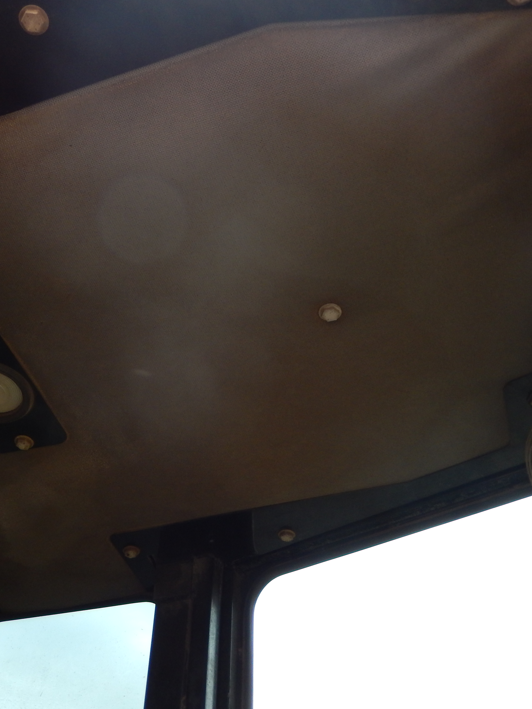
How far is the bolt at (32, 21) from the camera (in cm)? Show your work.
Opposite edges: (18, 19), (49, 19)
Physical size ≈ 3.1 cm
Apparent size = 49 - 18 = 31 px
Focal length ≈ 760 px
Depth = focal length * physical size / apparent size = 760 * 3.1 / 31 = 76.0 cm
